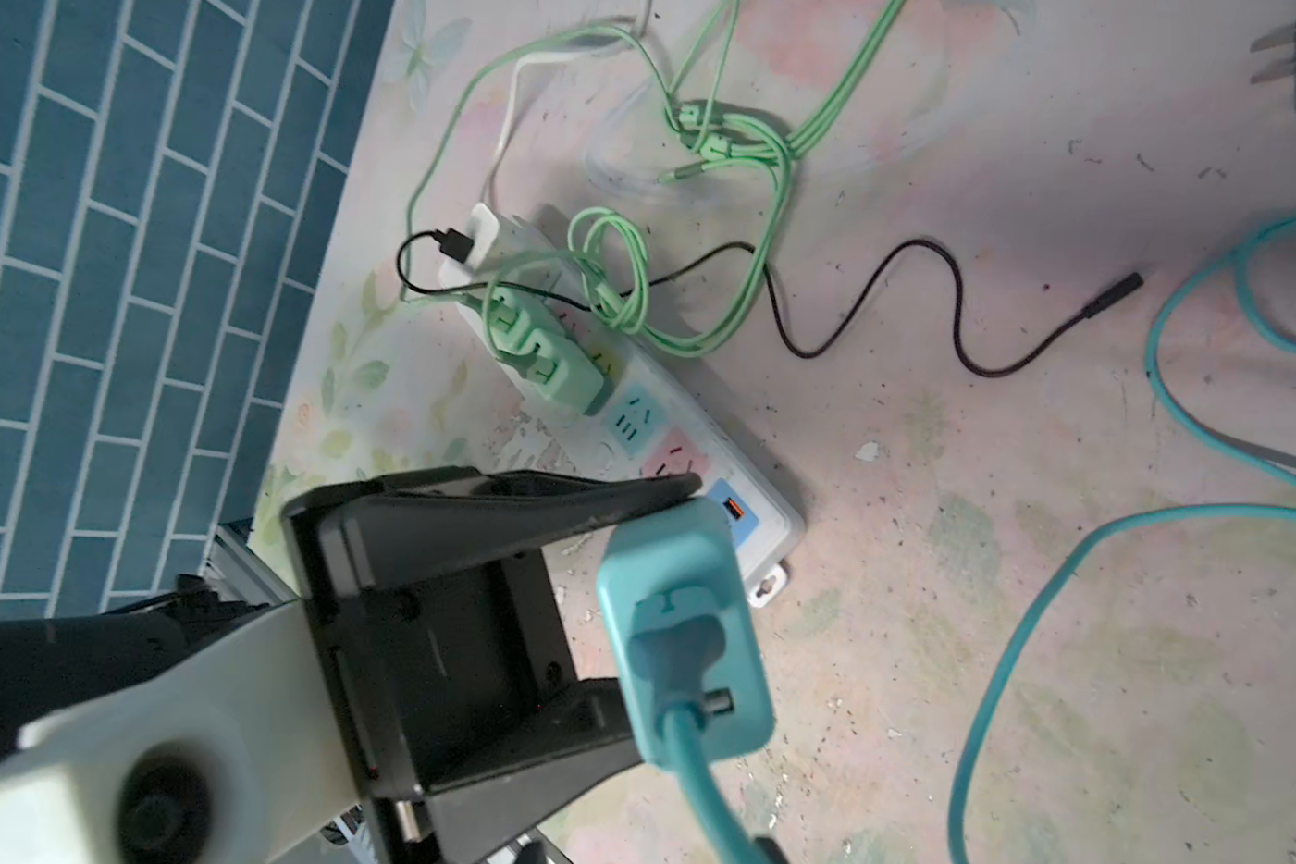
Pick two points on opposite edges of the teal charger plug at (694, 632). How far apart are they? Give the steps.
Actual size ≈ 2.5 cm
Edge pixels: (614, 654), (750, 618)
Apparent size = sqrt((750 - 614)^2 + (654 - 618)^2) = 141 px
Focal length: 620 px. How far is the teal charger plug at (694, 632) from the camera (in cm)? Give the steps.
Distance = focal length * actual size / apparent size = 620 * 2.5 / 141 = 11.0 cm
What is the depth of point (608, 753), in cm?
14.1
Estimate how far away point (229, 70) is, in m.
0.564
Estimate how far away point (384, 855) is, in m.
0.163
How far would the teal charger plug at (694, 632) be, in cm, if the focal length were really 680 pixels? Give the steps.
Distance = focal length * actual size / apparent size = 680 * 2.5 / 141 = 12.1 cm
